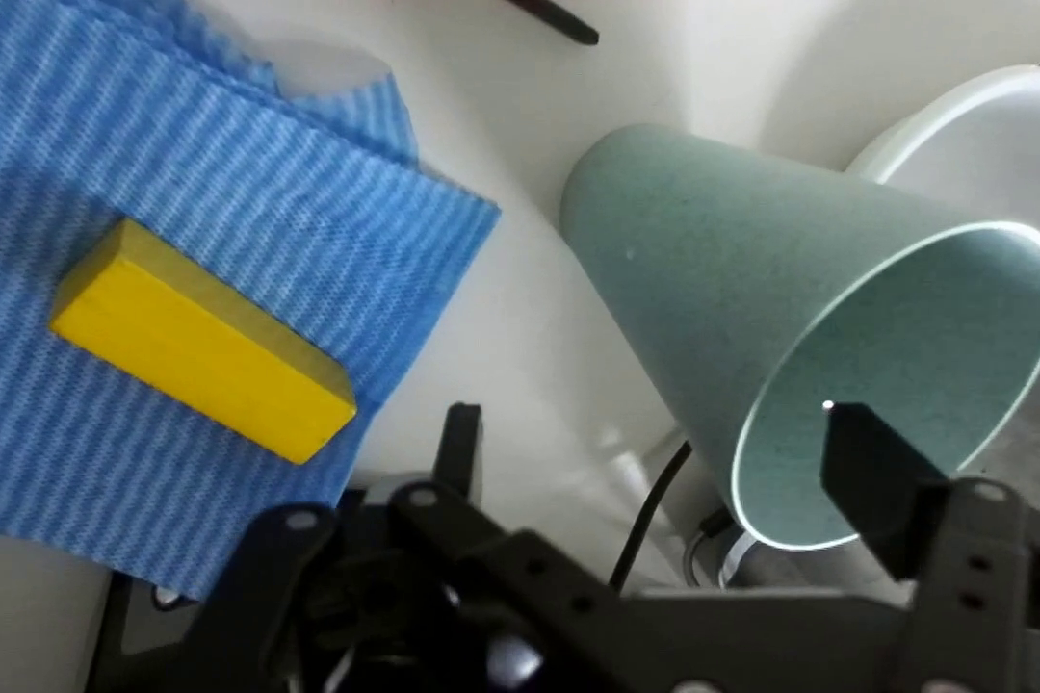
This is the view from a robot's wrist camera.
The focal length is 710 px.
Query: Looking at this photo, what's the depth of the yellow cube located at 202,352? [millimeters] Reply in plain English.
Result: The z-distance from the camera to the yellow cube located at 202,352 is 194 mm.
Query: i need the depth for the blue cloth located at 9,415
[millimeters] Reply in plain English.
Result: From the lens, the blue cloth located at 9,415 is about 207 mm away.
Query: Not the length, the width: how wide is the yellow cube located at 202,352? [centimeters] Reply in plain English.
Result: Width-wise, the yellow cube located at 202,352 comes in at 3.5 cm.
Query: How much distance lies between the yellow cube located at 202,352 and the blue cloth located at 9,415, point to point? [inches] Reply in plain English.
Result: The yellow cube located at 202,352 and the blue cloth located at 9,415 sit about 2.6 in from each other.
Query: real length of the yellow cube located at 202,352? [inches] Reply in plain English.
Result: The estimate for the length of the yellow cube located at 202,352 is 3.3 in.
